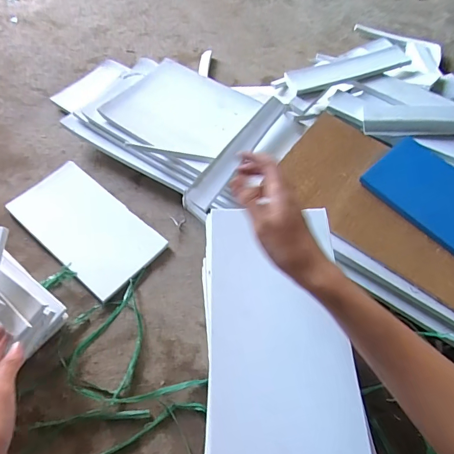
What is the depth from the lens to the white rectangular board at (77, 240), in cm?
69.6
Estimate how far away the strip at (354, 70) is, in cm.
81.5
